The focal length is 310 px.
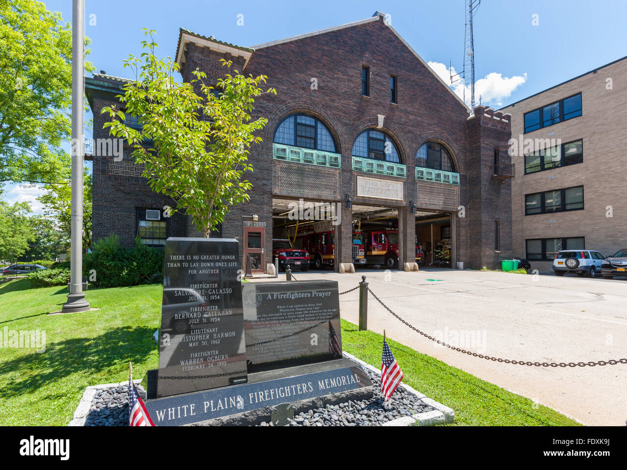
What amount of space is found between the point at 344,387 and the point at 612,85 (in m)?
33.8

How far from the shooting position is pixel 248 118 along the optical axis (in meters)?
5.83

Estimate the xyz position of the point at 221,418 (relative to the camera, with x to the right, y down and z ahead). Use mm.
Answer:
(-964, 1924, 3280)

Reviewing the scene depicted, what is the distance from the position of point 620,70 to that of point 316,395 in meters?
34.4

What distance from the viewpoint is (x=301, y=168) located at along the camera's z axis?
723 inches

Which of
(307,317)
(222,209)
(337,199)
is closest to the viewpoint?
(307,317)

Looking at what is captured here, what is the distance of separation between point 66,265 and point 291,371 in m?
16.3

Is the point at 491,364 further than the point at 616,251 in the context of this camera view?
No

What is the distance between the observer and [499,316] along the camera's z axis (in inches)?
329

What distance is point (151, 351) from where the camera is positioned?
5399 millimetres

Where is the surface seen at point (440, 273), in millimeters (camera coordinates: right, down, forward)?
(8412, 2549, 20688)

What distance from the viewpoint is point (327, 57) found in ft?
64.0

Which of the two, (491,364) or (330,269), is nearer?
(491,364)

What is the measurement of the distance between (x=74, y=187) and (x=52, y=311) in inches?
137

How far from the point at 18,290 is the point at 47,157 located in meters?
8.40

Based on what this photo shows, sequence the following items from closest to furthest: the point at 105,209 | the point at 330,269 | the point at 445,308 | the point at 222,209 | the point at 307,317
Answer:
1. the point at 307,317
2. the point at 222,209
3. the point at 445,308
4. the point at 105,209
5. the point at 330,269

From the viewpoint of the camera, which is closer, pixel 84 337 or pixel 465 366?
pixel 465 366

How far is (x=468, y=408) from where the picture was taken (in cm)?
358

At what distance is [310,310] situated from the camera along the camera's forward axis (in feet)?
15.4

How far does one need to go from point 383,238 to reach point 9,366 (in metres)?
22.0

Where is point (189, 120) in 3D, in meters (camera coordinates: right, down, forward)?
(-2.15, -2.00, 5.43)

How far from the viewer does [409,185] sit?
22.0 metres
